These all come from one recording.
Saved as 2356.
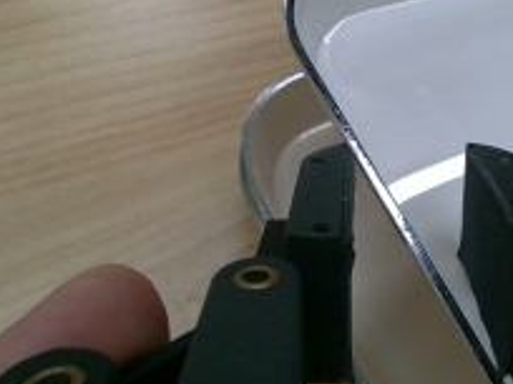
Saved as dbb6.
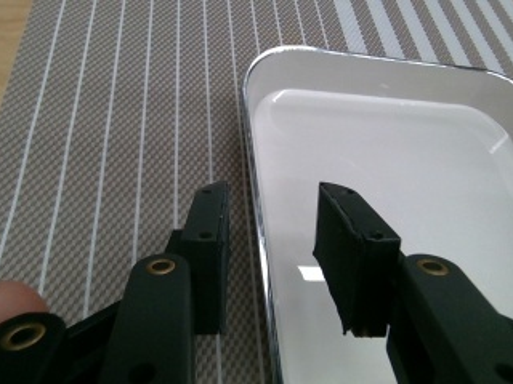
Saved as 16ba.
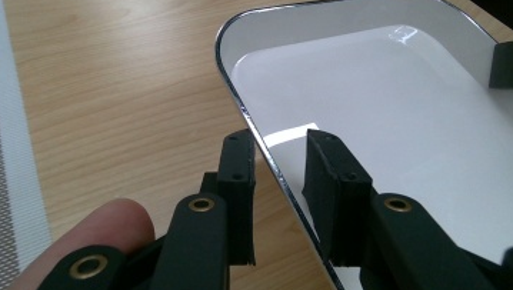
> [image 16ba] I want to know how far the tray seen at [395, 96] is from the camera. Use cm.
Estimated at 17.5 cm.
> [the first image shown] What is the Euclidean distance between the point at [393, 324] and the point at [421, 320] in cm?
Straight line: 0.7 cm.
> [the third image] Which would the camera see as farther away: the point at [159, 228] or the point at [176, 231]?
The farther one is the point at [159, 228].
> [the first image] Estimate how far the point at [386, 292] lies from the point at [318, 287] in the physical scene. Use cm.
Looks like 5.7 cm.
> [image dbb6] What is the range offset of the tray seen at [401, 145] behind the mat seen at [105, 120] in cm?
I'd say 3.3 cm.
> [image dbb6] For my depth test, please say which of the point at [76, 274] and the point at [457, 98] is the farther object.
The point at [457, 98].
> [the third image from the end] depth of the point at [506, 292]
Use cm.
Around 7.5 cm.
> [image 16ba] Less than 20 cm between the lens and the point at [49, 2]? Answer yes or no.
no
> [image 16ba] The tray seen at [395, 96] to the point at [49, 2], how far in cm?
That's roughly 27.5 cm.
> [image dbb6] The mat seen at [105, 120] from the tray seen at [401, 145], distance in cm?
It's about 12.8 cm.
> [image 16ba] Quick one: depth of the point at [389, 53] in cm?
18.7 cm.
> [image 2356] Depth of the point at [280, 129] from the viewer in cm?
Estimated at 16.4 cm.
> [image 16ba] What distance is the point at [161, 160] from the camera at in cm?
18.4 cm from the camera.
